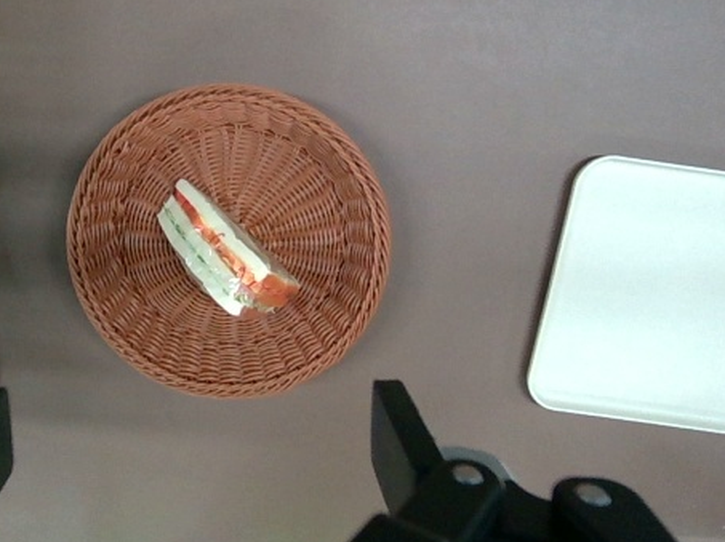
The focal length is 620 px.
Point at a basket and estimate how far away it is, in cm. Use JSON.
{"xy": [132, 275], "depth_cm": 60.8}
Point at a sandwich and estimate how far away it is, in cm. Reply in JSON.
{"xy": [221, 250], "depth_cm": 51.7}
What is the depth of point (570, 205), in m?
0.596
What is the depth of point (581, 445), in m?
0.647
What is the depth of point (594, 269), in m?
0.610
